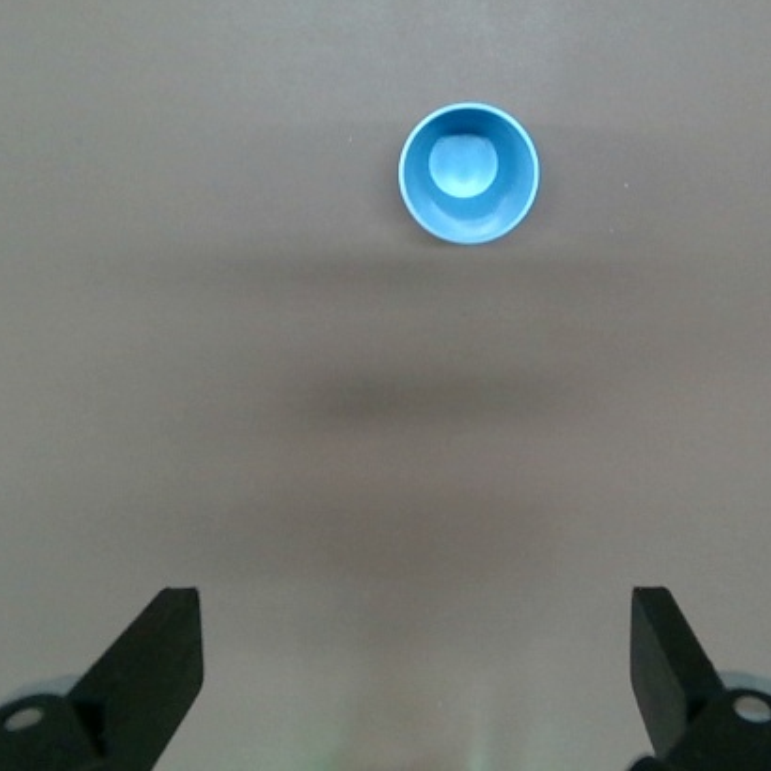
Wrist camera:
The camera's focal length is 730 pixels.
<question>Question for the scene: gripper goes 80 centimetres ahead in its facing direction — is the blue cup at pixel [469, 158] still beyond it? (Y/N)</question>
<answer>N</answer>
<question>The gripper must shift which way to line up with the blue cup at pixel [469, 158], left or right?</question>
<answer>right</answer>
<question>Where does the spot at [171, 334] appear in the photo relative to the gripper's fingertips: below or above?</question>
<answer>above</answer>
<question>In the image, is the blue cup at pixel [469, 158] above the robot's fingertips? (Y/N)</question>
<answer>Y</answer>
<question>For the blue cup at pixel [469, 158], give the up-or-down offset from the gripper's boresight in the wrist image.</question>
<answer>15.0 centimetres up</answer>
